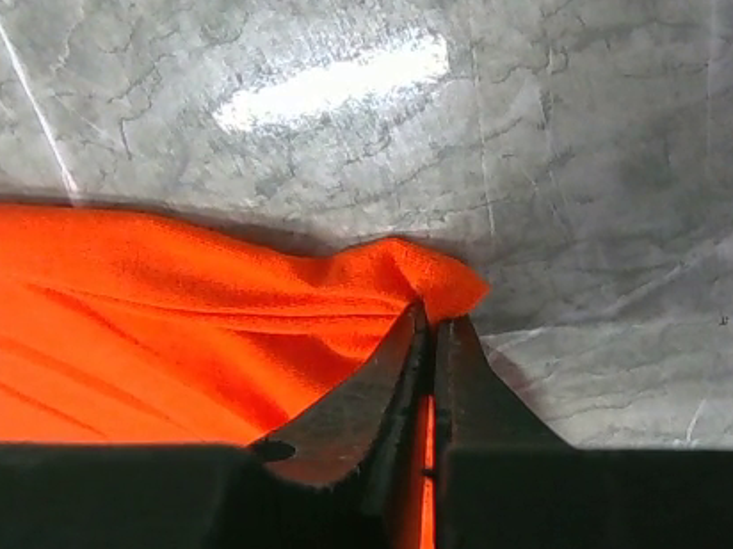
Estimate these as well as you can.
Who is nearer to the camera, pixel (378, 205) or pixel (112, 281)?
Pixel (378, 205).

Depth reading at pixel (276, 356)? A rough figure will do.
170 mm.

What is the distance between the camera and pixel (529, 25)? A rough figure will do.
103 mm.

Distance of pixel (48, 134) from the lens? A rough figure will do.
149 mm.

